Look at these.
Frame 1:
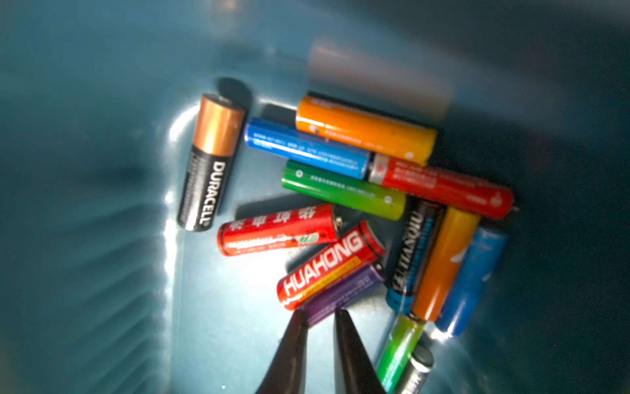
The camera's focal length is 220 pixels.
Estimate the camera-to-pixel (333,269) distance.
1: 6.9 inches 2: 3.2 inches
2
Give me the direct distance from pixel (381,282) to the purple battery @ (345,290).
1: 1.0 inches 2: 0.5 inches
2
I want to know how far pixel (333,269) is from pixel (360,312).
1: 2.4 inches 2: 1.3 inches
2
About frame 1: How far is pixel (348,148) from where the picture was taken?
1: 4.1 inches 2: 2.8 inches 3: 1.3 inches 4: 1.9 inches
2
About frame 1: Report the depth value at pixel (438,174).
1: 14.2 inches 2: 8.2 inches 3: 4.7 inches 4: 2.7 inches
4
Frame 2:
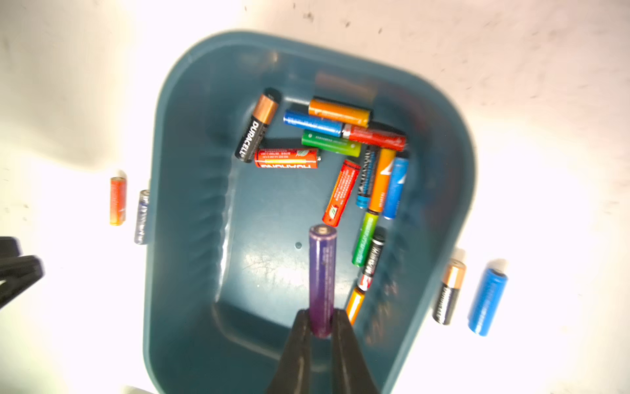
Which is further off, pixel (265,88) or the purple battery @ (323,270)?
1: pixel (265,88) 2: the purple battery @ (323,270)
1
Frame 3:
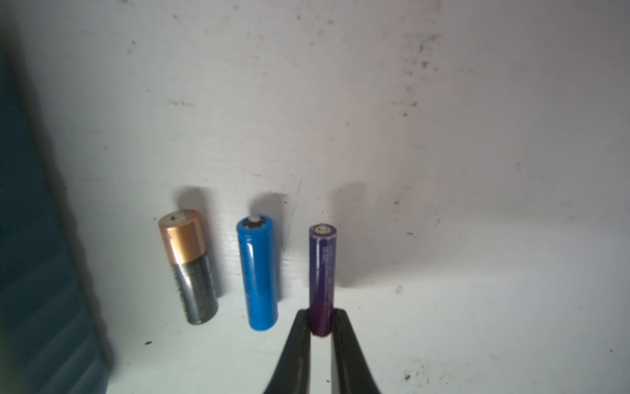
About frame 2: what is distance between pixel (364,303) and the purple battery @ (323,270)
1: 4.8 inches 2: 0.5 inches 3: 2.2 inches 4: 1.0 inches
1
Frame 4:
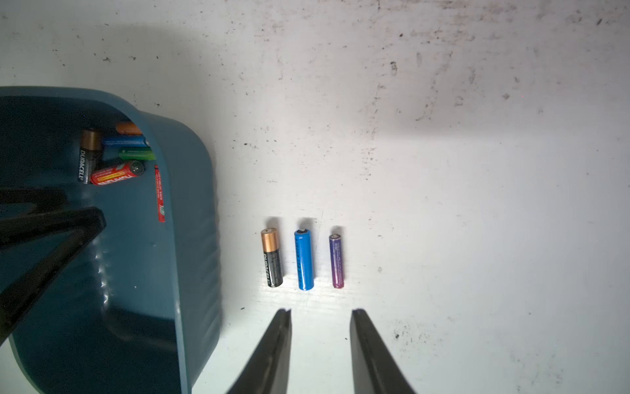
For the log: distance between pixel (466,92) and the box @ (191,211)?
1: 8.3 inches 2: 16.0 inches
1
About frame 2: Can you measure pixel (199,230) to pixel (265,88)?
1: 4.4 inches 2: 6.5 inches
1
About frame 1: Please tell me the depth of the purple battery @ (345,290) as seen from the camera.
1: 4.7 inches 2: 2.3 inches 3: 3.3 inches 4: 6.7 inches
3
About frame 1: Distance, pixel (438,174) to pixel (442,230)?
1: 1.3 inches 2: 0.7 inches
2
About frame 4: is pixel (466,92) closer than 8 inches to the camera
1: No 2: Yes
2
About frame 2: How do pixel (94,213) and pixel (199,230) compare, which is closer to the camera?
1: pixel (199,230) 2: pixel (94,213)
1
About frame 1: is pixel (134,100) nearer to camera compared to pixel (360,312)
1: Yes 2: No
1
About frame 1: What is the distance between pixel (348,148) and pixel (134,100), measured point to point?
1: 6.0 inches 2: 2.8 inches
2
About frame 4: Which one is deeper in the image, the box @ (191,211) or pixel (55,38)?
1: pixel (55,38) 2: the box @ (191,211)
1
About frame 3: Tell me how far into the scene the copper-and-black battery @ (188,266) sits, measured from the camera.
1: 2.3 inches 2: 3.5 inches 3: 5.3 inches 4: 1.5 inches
2
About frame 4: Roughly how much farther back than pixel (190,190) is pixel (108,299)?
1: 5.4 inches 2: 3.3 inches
2
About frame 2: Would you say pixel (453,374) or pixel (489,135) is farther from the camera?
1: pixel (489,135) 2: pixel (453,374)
2
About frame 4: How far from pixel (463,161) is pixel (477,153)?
0.4 inches
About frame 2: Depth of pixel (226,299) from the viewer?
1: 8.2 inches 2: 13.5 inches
1
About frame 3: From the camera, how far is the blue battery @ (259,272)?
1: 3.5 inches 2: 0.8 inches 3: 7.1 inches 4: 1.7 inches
1
